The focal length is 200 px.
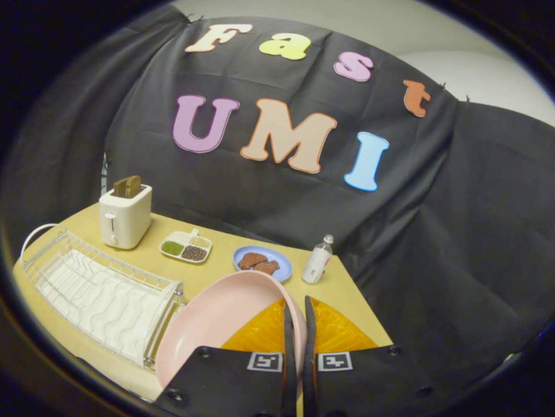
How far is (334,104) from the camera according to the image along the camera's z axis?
742 mm

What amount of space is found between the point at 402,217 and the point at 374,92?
2.517ft

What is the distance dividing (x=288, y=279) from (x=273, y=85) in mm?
884

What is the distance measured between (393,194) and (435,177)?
0.345 m

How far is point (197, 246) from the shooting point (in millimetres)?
635

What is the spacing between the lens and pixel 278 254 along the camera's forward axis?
71.2cm

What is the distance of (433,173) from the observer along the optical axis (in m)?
0.837

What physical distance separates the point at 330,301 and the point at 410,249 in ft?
2.244

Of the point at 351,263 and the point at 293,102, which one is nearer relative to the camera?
the point at 293,102

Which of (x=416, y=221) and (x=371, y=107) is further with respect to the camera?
(x=416, y=221)

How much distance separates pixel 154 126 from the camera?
743 millimetres

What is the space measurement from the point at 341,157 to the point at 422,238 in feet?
2.175

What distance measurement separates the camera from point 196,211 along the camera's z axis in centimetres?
89.0

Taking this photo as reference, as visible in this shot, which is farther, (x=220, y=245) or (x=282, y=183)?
(x=282, y=183)

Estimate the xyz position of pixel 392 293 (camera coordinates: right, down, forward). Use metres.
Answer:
(0.649, 0.553, 0.910)

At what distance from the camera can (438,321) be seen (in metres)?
0.549

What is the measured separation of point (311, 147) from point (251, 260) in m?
0.571

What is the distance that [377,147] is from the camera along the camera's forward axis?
2.639 ft

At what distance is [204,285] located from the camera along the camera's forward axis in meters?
0.490

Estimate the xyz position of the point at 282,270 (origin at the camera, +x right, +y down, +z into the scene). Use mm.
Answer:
(15, 238, 642)

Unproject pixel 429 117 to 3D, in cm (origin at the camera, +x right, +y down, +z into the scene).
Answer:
(80.6, -60.2, 74.8)
